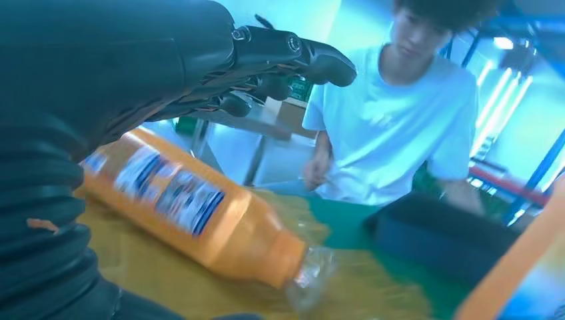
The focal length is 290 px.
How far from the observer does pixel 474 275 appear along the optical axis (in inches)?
13.10

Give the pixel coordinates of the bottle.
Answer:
(194, 207)
